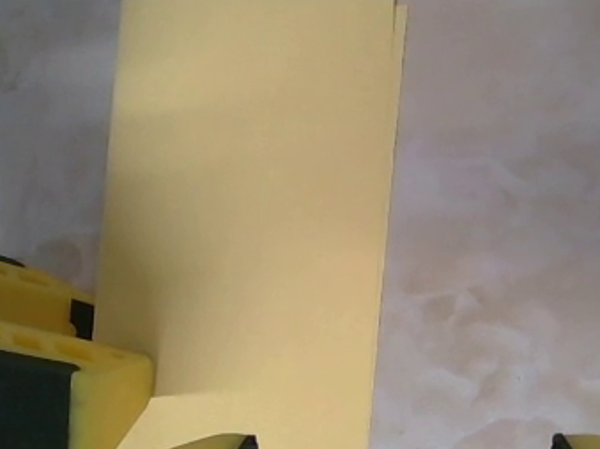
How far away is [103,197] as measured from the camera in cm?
25.1

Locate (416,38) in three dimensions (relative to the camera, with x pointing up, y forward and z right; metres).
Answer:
(0.051, 0.186, 0.032)

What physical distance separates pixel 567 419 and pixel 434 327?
0.040 meters

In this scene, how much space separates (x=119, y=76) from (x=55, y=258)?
0.070m

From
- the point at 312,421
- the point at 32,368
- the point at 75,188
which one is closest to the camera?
the point at 32,368

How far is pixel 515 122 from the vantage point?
0.554 feet

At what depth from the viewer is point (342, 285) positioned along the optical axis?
19.5 centimetres

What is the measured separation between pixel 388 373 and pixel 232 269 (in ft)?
0.189

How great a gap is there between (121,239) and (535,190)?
13.3 cm

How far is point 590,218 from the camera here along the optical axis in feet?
0.515

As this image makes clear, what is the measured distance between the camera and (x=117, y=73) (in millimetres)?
243

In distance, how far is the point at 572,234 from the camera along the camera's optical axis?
6.28 inches

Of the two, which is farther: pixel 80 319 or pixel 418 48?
pixel 80 319

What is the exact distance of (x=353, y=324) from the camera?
0.192 metres

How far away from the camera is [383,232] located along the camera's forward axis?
0.189 meters

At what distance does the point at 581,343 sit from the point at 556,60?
69 mm

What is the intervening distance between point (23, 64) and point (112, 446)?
158 millimetres

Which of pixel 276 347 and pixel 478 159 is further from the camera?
pixel 276 347

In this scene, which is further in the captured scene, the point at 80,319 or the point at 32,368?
the point at 80,319

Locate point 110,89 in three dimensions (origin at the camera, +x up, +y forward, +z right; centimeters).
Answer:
(4.7, 25.2, -6.5)

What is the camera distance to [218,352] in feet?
0.699

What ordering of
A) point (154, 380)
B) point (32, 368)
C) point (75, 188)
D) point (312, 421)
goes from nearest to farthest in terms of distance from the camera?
point (32, 368) → point (312, 421) → point (154, 380) → point (75, 188)

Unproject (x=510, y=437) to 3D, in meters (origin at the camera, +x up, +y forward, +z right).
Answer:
(-0.052, 0.166, 0.051)
